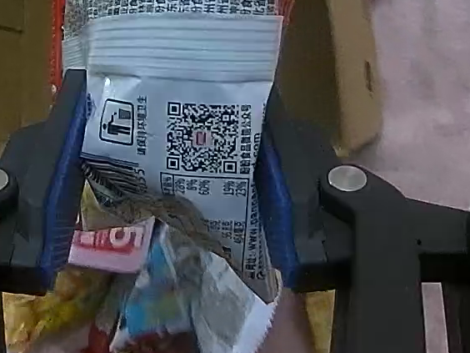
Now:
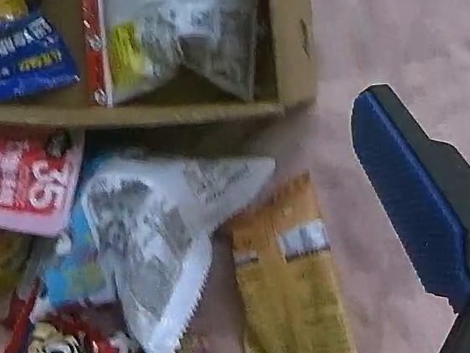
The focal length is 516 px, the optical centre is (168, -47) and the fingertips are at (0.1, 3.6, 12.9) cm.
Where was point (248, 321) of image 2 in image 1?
[316, 347]
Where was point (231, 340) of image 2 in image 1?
out of view
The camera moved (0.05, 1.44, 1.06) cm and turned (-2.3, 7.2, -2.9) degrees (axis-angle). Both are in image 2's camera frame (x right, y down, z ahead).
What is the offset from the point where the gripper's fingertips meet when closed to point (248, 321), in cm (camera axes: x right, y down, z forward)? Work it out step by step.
Same point in image 1: (316, 347)
Lens distortion: too large to triangulate
Estimated depth ≈ 19.1 cm
Right of the camera ≈ 3.7 cm
Down from the camera ≈ 17.0 cm
Offset = (right, down, depth) − fingertips = (3.7, 17.0, 19.1) − (0.1, 3.6, 12.9) = (3.6, 13.4, 6.2) cm
Between the fingers? no
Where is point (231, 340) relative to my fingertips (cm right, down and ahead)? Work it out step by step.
Same point in image 1: out of view, so can't triangulate
Estimated depth ≈ 19.6 cm
Right of the camera ≈ 3.0 cm
Down from the camera ≈ 18.7 cm
Offset = (right, down, depth) − fingertips = (3.0, 18.7, 19.6) − (0.1, 3.6, 12.9) = (2.9, 15.1, 6.7) cm
Between the fingers? no
